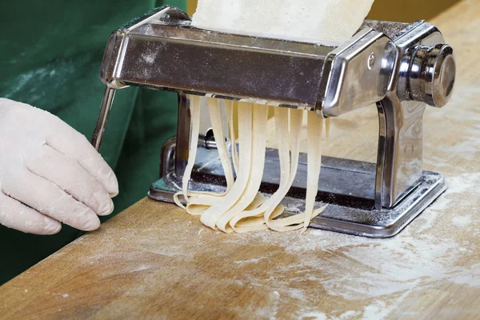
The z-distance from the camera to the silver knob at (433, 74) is 69.4 centimeters.
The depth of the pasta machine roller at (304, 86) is 65.5 centimeters.
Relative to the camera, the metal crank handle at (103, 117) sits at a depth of 73.2 centimeters.
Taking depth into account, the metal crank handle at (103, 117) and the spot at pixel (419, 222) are 21.8 centimeters apart.
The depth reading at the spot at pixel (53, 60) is 88.1 centimeters.
